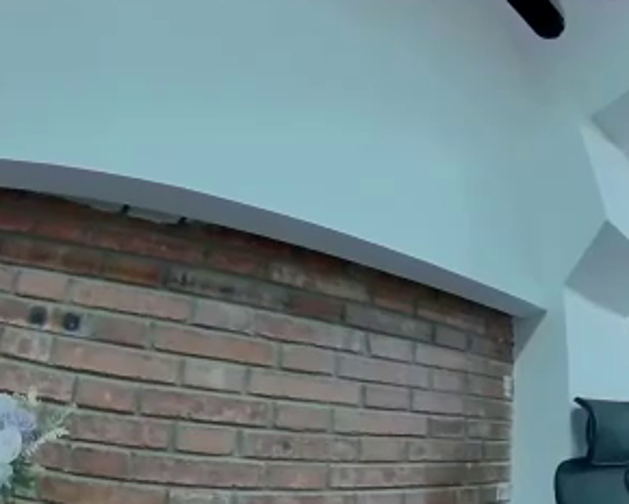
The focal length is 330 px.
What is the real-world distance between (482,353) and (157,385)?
76.5 cm

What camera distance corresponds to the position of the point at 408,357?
27.41 inches

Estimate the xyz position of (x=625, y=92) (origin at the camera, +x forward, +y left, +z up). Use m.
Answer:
(0.770, -0.923, 0.607)

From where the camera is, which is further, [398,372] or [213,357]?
[398,372]

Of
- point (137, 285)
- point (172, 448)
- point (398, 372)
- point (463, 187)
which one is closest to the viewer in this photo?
point (172, 448)

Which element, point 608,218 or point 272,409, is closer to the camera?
point 272,409

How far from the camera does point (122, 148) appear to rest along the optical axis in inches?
22.54

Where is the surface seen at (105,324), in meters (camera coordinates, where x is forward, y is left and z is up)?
(0.568, 0.383, -0.108)

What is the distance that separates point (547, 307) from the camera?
0.72m

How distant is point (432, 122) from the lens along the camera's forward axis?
858mm

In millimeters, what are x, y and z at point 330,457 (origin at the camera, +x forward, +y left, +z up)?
(555, -16, -393)

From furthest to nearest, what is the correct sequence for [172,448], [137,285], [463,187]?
[463,187] → [137,285] → [172,448]

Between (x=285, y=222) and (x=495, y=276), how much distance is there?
1.624ft

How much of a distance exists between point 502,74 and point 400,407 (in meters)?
1.32

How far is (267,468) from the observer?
52.0 centimetres

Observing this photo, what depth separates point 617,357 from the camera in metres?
0.67

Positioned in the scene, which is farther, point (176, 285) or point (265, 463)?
point (176, 285)

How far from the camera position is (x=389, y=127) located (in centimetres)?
79.0

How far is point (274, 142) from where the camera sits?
26.14 inches

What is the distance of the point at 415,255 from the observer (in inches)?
25.75

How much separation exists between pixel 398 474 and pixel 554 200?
34.20 inches

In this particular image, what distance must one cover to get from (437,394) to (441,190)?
491 mm

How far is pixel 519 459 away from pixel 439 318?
1.478 ft
